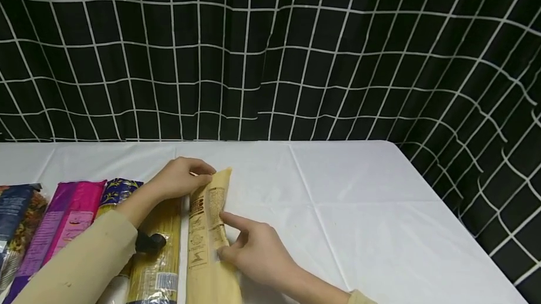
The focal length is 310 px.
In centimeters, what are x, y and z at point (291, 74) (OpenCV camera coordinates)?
(4.4, -18.6, 68.1)

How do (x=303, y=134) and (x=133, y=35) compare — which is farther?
(x=303, y=134)

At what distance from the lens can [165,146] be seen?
703mm

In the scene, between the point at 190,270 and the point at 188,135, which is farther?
the point at 188,135

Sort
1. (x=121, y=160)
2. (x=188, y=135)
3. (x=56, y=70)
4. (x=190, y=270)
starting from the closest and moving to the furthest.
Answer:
(x=190, y=270) < (x=56, y=70) < (x=121, y=160) < (x=188, y=135)

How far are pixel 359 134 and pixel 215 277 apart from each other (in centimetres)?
53.9

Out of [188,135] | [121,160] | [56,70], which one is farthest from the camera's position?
[188,135]

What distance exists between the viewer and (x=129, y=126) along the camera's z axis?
67.9 cm

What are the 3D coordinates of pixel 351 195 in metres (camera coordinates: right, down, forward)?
(0.163, 0.098, 0.665)

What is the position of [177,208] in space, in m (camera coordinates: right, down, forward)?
(-0.170, 0.114, 0.538)

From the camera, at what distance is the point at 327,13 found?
1.994 ft

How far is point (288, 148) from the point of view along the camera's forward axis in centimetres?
75.7

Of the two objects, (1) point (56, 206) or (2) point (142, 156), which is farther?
(2) point (142, 156)

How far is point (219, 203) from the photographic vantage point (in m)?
0.516

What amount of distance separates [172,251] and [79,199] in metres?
0.212

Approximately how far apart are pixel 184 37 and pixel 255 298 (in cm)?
51.6

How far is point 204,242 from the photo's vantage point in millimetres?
477

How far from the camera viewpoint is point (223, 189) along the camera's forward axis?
54.6cm

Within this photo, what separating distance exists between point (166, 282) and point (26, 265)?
0.220 meters

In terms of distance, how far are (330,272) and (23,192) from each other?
53.7cm

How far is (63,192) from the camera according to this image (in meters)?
0.520

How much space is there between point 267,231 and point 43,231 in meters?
0.376

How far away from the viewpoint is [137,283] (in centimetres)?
41.4
